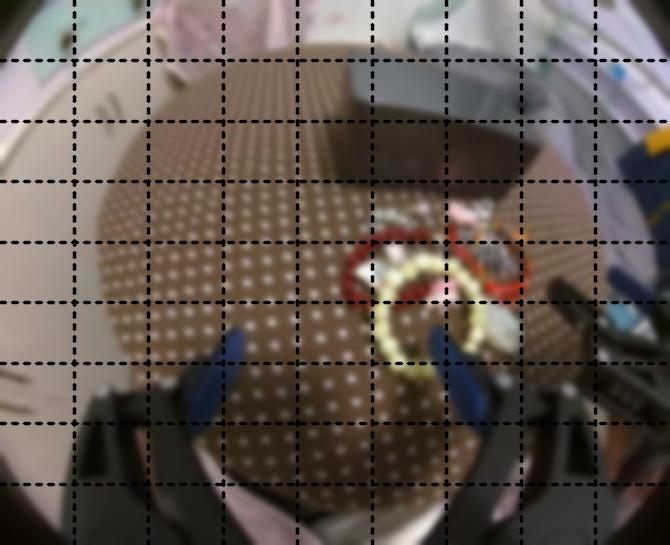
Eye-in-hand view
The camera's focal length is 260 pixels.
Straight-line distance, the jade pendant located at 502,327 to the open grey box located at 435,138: 120 mm.
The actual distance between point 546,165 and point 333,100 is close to 285 mm.
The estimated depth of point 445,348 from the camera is 91 mm.
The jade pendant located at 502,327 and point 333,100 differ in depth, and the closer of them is the jade pendant located at 502,327.
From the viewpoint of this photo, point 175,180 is 166 mm away.
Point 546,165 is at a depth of 240 mm.
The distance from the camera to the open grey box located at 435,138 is 134 mm.
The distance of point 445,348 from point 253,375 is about 89 mm.
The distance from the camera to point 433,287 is 137 mm.
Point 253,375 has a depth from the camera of 114 mm.
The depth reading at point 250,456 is 95 mm.
